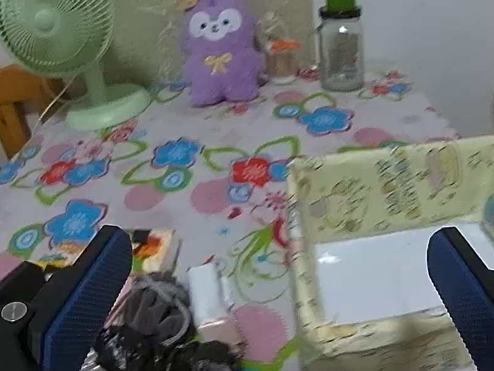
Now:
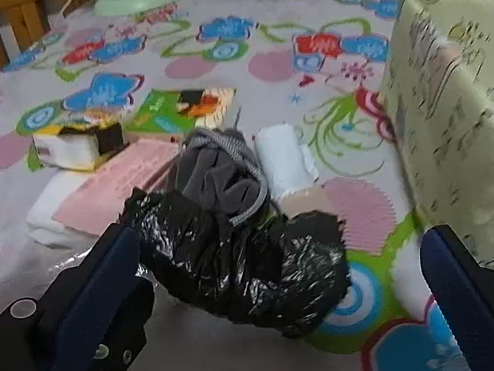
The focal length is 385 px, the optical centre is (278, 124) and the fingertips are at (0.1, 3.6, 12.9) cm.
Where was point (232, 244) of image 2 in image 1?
[163, 360]
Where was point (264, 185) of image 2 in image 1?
[186, 318]
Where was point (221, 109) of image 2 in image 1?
[162, 250]
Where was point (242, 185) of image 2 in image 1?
[171, 319]
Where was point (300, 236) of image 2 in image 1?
[203, 358]
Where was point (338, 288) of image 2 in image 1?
out of view
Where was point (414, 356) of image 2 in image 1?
out of view
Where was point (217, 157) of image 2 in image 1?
[155, 298]
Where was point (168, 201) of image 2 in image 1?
[122, 333]
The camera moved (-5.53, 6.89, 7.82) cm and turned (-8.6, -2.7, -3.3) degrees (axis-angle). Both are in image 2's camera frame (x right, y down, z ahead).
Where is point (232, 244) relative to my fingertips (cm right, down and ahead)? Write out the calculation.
Same point in image 1: (163, 360)
Lens distortion: too large to triangulate
Depth by eye ≈ 16.5 cm
Right of the camera ≈ -2.1 cm
Down from the camera ≈ 5.4 cm
Offset = (right, down, depth) − fingertips = (-2.1, 5.4, 16.5) − (0.1, 3.6, 12.9) = (-2.2, 1.8, 3.6) cm
Between the fingers? no
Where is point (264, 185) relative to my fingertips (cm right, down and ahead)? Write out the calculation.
Same point in image 1: (186, 318)
Lens distortion: too large to triangulate
Depth by eye ≈ 19.9 cm
Right of the camera = (x − centre x) × depth / focal length = (264 − 278) × 19.9 / 385 = -0.7 cm
Down from the camera = (y − centre y) × depth / focal length = (185 − 124) × 19.9 / 385 = 3.2 cm
Offset = (right, down, depth) − fingertips = (-0.7, 3.2, 19.9) − (0.1, 3.6, 12.9) = (-0.8, -0.4, 7.0) cm
Between the fingers? no
